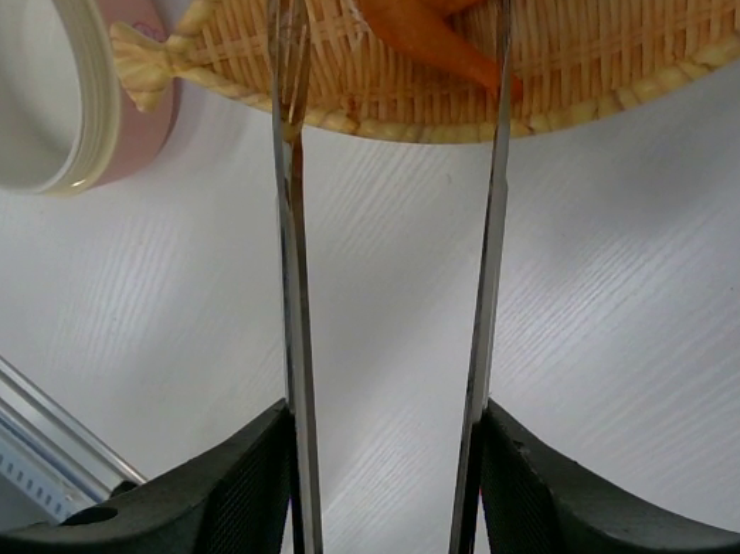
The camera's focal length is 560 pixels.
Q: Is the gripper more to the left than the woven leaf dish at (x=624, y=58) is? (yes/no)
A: yes
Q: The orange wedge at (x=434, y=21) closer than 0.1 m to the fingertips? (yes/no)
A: no
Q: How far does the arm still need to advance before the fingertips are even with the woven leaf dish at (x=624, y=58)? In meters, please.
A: 0.106
